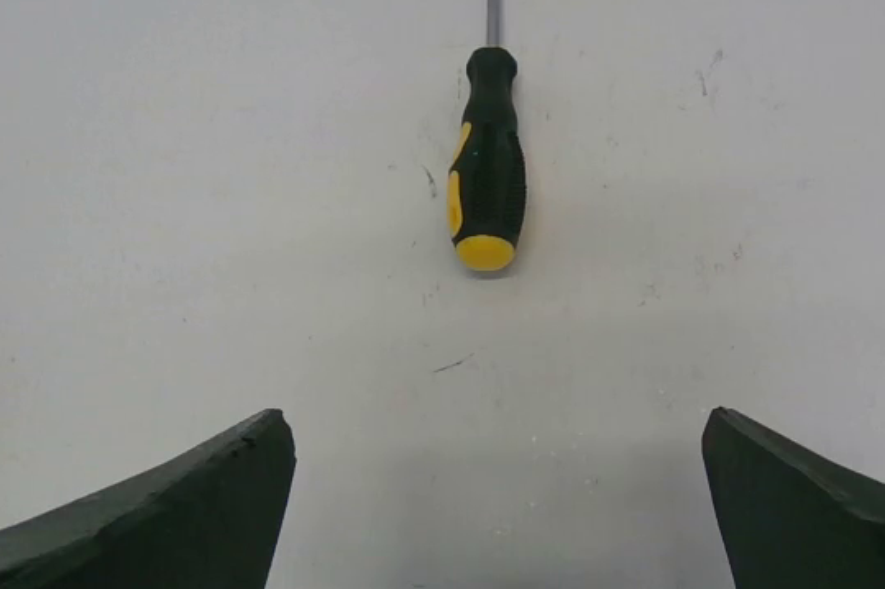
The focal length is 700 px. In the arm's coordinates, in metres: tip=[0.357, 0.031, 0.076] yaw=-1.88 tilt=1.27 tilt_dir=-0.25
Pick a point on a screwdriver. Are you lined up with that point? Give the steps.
Screwdriver: pixel (488, 161)
Going straight down, the gripper lands at: (537, 478)
Gap right in the picture ≈ -0.011 m
Gap up in the picture ≈ 0.095 m
Picture right, in the arm's axes = (cos(yaw), sin(yaw)) = (cos(-1.88), sin(-1.88)) = (-0.304, -0.953)
Picture up, in the arm's axes = (-sin(yaw), cos(yaw)) = (0.953, -0.304)
Move = gap right × picture right + gap up × picture up = -0.011 × (-0.304, -0.953) + 0.095 × (0.953, -0.304) = (0.094, -0.018) m
Goal = tip + move = (0.357, 0.031) + (0.094, -0.018) = (0.451, 0.013) m
Distance to move = √(0.094² + (-0.018)²) = 0.096 m
Lined up (within 0.02 m)? 0.096 ≥ 0.02, so no
